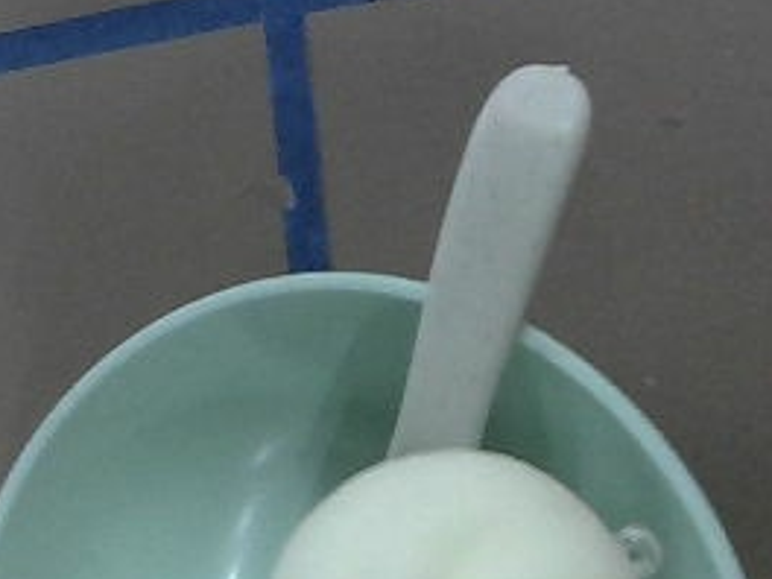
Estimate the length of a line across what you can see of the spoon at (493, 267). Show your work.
Physical size ≈ 1.7 cm
Edge pixels: (437, 247), (536, 283)
Size in the image = sqrt((536 - 437)^2 + (283 - 247)^2) = 105 px
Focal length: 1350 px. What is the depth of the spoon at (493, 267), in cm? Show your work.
Depth = focal length * physical size / size in the image = 1350 * 1.7 / 105 = 21.9 cm
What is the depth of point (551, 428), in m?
0.232
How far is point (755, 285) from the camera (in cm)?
25.9
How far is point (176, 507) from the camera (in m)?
0.259
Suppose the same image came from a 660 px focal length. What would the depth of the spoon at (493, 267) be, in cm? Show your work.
Depth = focal length * physical size / size in the image = 660 * 1.7 / 105 = 10.7 cm
